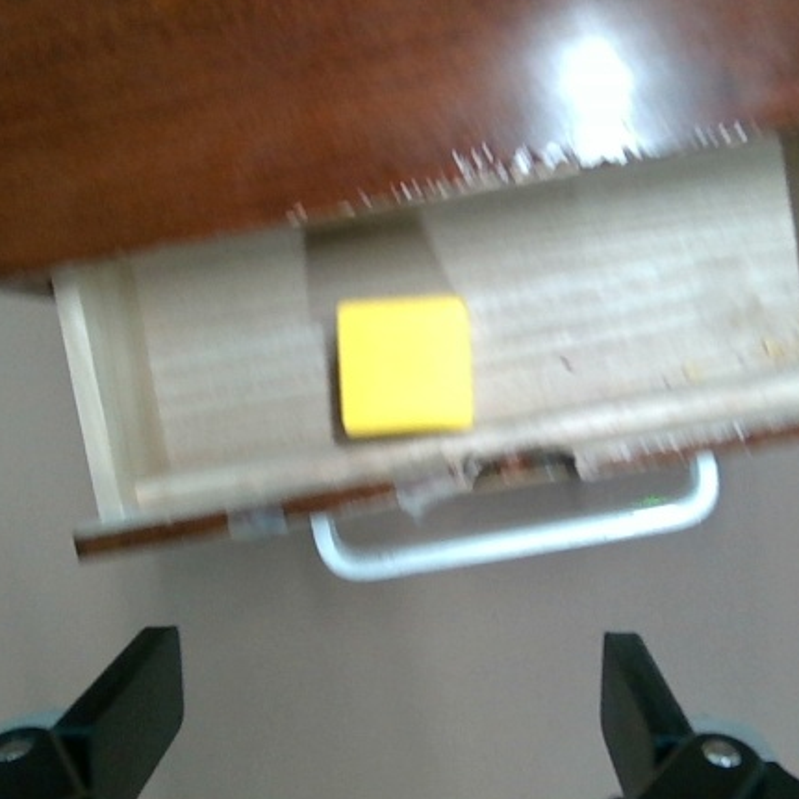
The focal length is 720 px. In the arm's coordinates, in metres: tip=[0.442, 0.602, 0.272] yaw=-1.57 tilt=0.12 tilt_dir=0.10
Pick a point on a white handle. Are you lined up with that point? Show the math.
White handle: pixel (377, 562)
Going straight down, the gripper lands at: (429, 485)
Gap right in the image ≈ -0.018 m
Gap up in the image ≈ -0.011 m
Image right, in the arm's axes = (cos(yaw), sin(yaw)) = (cos(-1.57), sin(-1.57)) = (0.001, -1.000)
Image up, in the arm's axes = (-sin(yaw), cos(yaw)) = (1.000, 0.001)
Move = gap right * image right + gap up * image up = -0.018 * (0.001, -1.000) + (-0.011) * (1.000, 0.001) = (-0.011, 0.018) m
Target = tip + move = (0.442, 0.602) + (-0.011, 0.018) = (0.431, 0.620) m
Length of the move = sqrt((-0.011)^2 + 0.018^2) = 0.021 m
Lined up (within 0.02 m)? 0.021 >= 0.02, so no
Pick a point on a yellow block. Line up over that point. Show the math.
Yellow block: pixel (406, 377)
Going straight down, the gripper lands at: (429, 485)
Gap right in the image ≈ -0.003 m
Gap up in the image ≈ 0.064 m
Image right, in the arm's axes = (cos(yaw), sin(yaw)) = (cos(-1.57), sin(-1.57)) = (0.001, -1.000)
Image up, in the arm's axes = (-sin(yaw), cos(yaw)) = (1.000, 0.001)
Move = gap right * image right + gap up * image up = -0.003 * (0.001, -1.000) + 0.064 * (1.000, 0.001) = (0.064, 0.003) m
Target = tip + move = (0.442, 0.602) + (0.064, 0.003) = (0.506, 0.605) m
Length of the move = sqrt(0.064^2 + 0.003^2) = 0.064 m
Already lined up (within 0.02 m)? 0.064 >= 0.02, so no
